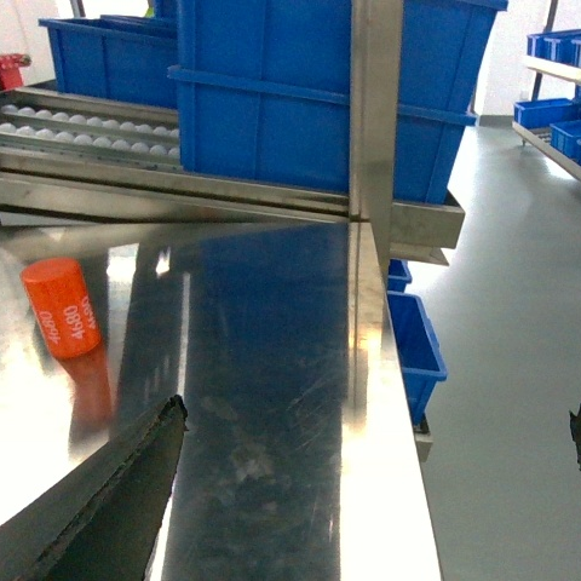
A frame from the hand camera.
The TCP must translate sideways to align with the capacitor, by 25.3 cm left.
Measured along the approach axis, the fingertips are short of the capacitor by 28.8 cm.
